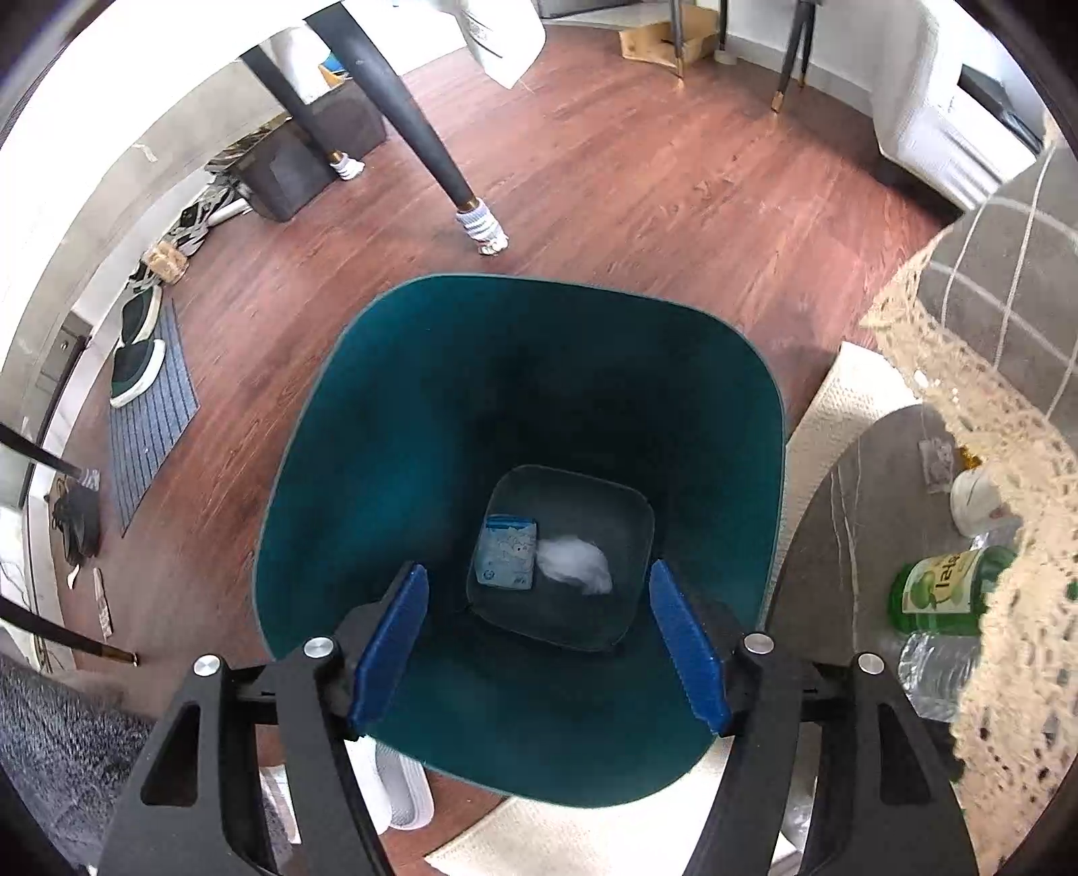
Input: Where is the crumpled white paper wad located at x=577, y=563 relative to the deep teal plastic trash bin located at x=378, y=432 in the image, left or right?
Output: right
Input: Is the flat blue-and-white tissue packet located at x=507, y=551 more than 14 cm wide? Reply YES or NO.
Output: NO
Input: In comparison to the deep teal plastic trash bin located at x=378, y=432, how is the flat blue-and-white tissue packet located at x=507, y=551 placed relative to the camera: closer or farther?
Output: farther
Input: Is the crumpled white paper wad located at x=577, y=563 narrower than 3 cm or not? Reply YES or NO.
Output: NO
